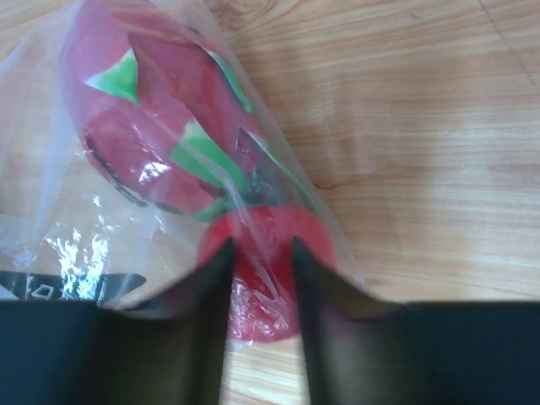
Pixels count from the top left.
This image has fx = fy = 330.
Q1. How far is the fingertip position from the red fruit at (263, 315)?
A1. 3.1 centimeters

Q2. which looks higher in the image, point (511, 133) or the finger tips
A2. point (511, 133)

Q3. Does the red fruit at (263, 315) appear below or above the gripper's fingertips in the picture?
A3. below

